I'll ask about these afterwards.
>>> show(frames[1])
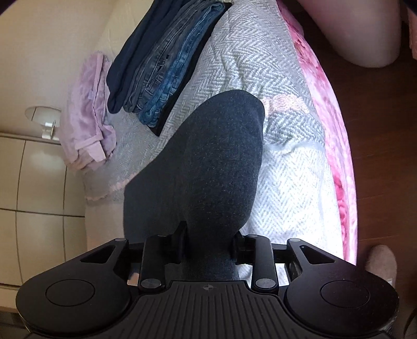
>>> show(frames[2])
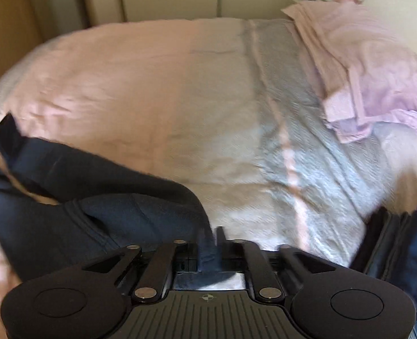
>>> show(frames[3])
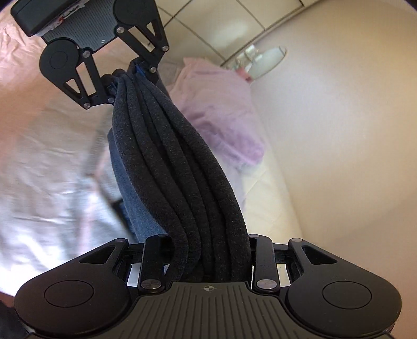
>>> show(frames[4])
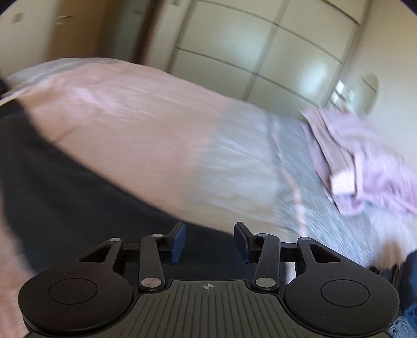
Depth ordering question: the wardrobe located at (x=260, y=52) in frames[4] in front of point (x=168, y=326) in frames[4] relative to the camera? No
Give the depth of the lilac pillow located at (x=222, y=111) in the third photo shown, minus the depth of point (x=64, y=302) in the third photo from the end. 76.5 cm
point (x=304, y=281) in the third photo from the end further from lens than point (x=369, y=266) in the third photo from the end No
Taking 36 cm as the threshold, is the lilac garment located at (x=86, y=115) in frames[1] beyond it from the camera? Yes
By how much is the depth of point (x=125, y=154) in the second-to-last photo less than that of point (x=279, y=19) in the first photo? 19.0 cm
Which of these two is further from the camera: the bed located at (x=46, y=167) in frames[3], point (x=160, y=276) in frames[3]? The bed located at (x=46, y=167) in frames[3]
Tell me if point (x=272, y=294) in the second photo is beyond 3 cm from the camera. Yes
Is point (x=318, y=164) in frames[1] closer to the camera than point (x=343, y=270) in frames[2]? No
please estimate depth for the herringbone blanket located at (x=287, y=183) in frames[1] About 20.1 cm
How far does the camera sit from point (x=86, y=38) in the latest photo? About 122.3 cm
